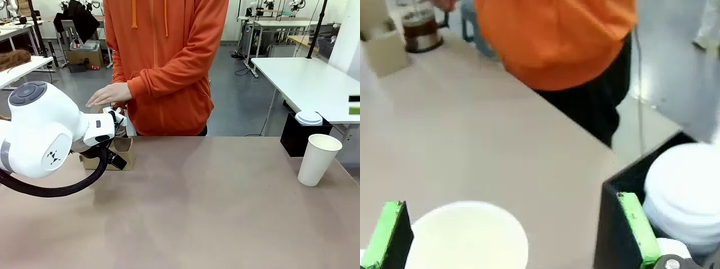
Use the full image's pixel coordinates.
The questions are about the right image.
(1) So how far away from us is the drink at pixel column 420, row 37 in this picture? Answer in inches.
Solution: ~31.9 inches
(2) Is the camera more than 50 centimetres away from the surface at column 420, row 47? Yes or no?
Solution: yes
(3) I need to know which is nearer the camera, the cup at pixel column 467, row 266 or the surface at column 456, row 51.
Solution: the cup at pixel column 467, row 266
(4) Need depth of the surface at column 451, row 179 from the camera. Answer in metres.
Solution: ~0.504 metres
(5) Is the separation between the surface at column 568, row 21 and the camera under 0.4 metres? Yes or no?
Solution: no
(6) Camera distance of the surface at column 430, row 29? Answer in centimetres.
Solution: ~81.6 centimetres
